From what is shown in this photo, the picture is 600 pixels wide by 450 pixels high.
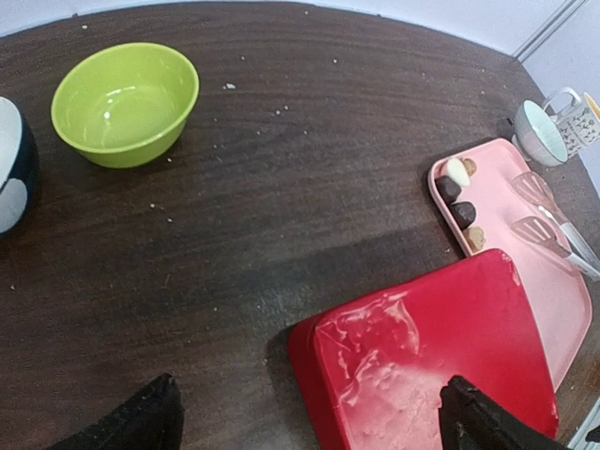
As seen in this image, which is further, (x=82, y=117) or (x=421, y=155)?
(x=421, y=155)

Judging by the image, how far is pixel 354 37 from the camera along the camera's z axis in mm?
376

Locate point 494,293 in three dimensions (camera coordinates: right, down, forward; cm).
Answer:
(13.7, 4.4, 20.3)

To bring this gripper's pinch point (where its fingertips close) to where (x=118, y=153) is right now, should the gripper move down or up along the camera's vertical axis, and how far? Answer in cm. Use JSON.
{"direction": "up", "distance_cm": 10.5}

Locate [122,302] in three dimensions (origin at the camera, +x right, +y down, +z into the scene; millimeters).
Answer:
(-127, 46, 188)

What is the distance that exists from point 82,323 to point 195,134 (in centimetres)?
17.5

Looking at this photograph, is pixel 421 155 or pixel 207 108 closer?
pixel 207 108

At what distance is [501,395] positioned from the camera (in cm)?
17.6

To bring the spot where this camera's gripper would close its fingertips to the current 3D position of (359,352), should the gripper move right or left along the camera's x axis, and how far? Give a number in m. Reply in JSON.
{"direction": "right", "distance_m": 0.026}

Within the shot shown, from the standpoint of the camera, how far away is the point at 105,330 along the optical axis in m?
0.177

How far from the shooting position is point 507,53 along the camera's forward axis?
2.028 feet

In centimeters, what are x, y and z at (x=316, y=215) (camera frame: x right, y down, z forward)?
(0.7, -1.6, 25.7)

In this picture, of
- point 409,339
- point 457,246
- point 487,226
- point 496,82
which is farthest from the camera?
point 496,82

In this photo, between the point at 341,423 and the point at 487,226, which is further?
the point at 487,226

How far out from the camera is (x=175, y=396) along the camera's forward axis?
3.57 inches

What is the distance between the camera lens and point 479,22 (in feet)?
1.684

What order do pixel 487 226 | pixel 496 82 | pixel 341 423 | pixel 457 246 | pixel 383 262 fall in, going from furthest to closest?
pixel 496 82, pixel 487 226, pixel 457 246, pixel 383 262, pixel 341 423

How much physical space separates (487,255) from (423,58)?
1.157 ft

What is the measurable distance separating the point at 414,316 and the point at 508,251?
22.2 centimetres

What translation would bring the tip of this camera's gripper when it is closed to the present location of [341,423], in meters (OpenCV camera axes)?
(0.016, 0.046, 0.052)

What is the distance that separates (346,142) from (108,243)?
0.748 ft

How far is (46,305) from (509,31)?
944 millimetres

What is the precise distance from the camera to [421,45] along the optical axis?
43.1 centimetres

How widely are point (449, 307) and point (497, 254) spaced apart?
0.239 ft

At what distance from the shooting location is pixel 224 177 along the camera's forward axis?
24.3cm

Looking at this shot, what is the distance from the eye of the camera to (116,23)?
26.8cm

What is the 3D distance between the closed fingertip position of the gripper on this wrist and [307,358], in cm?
7.8
